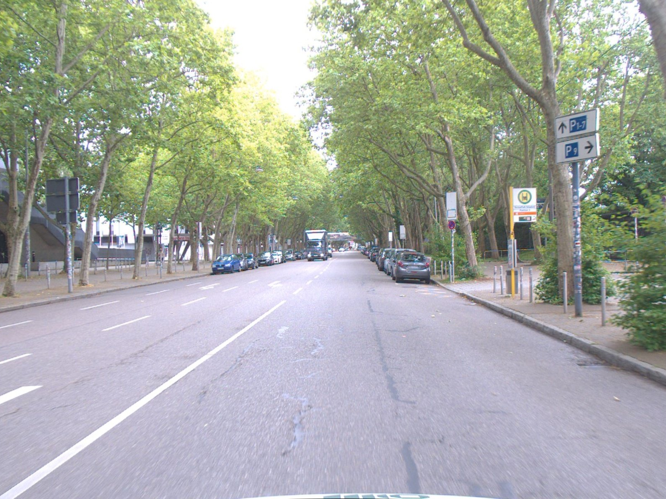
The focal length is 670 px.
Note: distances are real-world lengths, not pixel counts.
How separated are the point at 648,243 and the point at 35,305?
20243 millimetres

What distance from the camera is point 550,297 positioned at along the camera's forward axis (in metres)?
17.5

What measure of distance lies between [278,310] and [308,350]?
733cm

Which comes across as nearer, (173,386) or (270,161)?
(173,386)

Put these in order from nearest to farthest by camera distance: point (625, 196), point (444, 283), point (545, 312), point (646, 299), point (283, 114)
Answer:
point (646, 299)
point (625, 196)
point (545, 312)
point (444, 283)
point (283, 114)

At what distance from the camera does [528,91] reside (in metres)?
17.4

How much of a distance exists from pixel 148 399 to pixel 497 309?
510 inches

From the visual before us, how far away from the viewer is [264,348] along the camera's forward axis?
35.7 ft

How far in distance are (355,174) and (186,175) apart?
44.2 ft

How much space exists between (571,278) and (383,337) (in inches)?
284

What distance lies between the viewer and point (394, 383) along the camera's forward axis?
25.9 ft

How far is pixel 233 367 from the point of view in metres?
9.13

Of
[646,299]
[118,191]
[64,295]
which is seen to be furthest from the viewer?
[118,191]

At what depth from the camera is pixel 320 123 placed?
36158mm

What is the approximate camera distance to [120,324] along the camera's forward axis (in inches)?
598

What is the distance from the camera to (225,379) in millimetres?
8214

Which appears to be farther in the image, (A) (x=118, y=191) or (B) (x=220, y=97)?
(A) (x=118, y=191)

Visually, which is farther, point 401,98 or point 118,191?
point 118,191

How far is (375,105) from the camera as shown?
31352 mm

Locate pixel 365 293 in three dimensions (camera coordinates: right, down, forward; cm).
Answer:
(116, 150, 2401)

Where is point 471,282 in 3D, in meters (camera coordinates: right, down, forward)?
(6.19, 1.39, 29.95)

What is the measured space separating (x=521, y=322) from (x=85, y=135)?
3830 centimetres

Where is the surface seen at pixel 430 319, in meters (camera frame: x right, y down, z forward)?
(2.26, 1.54, 15.57)
